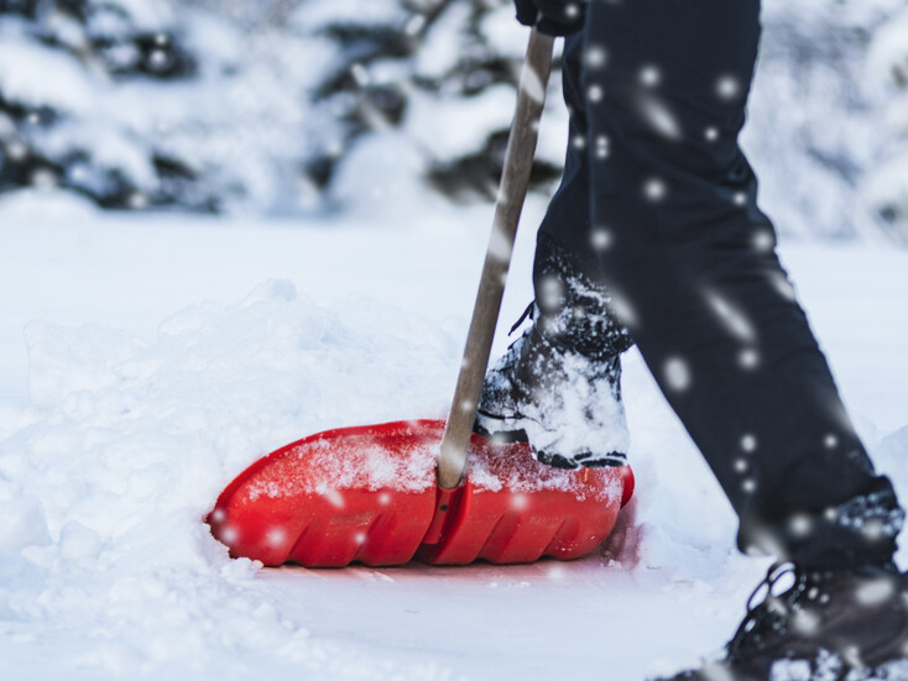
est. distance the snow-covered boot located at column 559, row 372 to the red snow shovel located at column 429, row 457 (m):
0.2
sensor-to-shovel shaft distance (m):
1.8
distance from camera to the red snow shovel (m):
1.9
